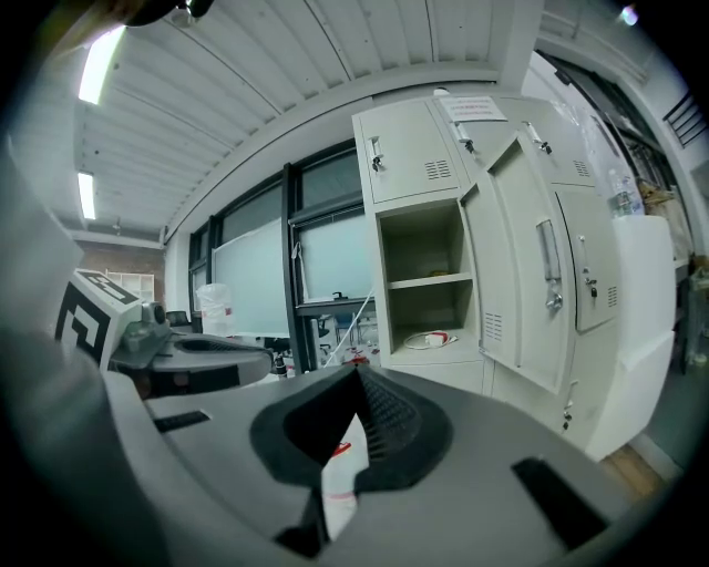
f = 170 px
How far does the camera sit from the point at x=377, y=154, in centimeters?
48 centimeters.
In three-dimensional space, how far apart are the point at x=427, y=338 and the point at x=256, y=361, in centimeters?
51 centimeters.
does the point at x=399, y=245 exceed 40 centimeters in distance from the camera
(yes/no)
Yes.
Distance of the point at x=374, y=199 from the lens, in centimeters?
48 centimeters.
